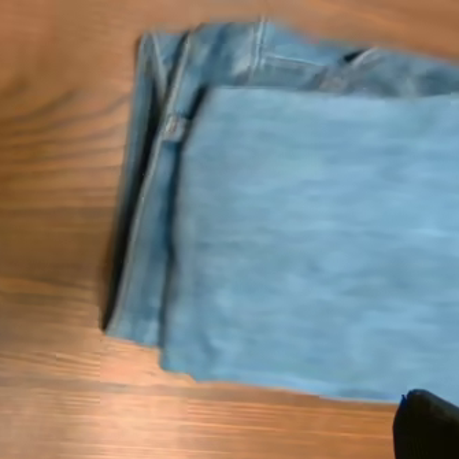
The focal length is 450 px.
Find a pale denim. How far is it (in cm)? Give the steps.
Location: (356, 184)
Edges: (309, 392), (383, 49)
Span in the image = √((383 - 309)² + (392 - 49)²) = 351 px
True span ≈ 22.6 cm
Depth = focal length · true span / span in the image = 450 · 22.6 / 351 = 29.0 cm
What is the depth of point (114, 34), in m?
0.263
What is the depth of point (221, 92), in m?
0.261
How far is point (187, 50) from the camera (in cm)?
25.5
